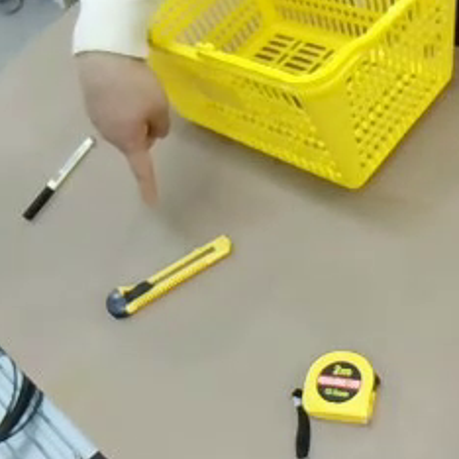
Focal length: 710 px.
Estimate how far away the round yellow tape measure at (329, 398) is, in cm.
61.1
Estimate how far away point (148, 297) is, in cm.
71.9
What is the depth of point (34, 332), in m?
0.754
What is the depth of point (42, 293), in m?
0.782
